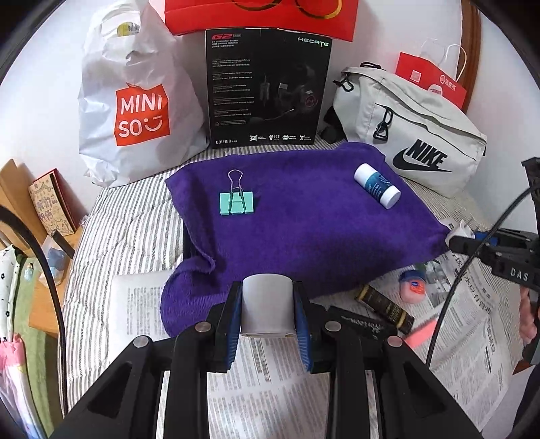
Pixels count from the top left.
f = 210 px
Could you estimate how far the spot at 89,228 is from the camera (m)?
roughly 0.239 m

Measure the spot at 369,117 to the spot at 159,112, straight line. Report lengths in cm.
roughly 34.7 cm

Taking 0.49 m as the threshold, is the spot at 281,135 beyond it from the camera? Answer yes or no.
no

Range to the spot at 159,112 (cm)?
roughly 21.4 cm

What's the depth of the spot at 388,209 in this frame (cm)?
roughly 28.1 cm

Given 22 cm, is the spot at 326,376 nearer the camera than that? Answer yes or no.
yes

